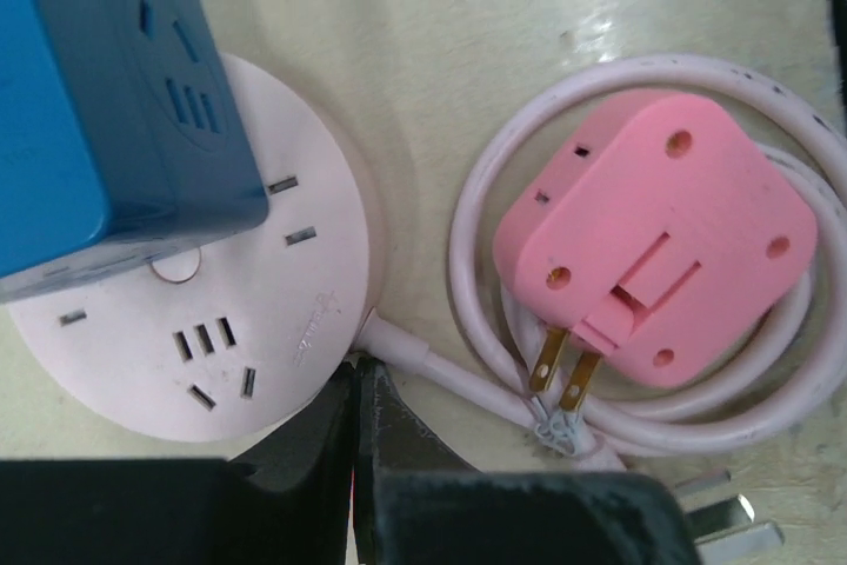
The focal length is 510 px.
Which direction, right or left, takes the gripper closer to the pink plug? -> right
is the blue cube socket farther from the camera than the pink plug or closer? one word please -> closer
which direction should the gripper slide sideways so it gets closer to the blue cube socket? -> left
